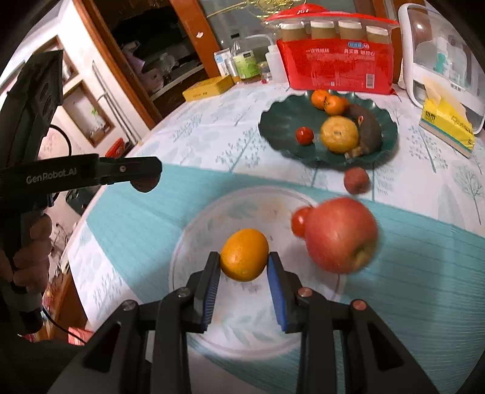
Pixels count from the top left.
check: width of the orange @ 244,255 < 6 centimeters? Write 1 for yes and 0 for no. 1
